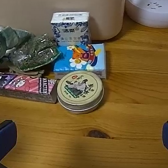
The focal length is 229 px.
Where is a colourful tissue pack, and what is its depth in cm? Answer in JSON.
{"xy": [80, 60], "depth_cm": 29.4}
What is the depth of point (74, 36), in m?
0.305
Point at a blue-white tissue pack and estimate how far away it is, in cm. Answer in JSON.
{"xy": [70, 29], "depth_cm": 29.4}
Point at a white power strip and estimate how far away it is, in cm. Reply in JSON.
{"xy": [155, 5], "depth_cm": 37.1}
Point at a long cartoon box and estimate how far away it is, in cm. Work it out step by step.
Location: (16, 86)
Endpoints: (14, 98), (17, 74)
Apparent size = √((17 − 14)² + (98 − 74)²) = 24 px
Real size ≈ 3.0 cm
Depth = focal length × real size / apparent size = 229 × 3.0 / 24 = 28.6 cm
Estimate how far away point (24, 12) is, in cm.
30.9
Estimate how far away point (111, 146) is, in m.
0.234
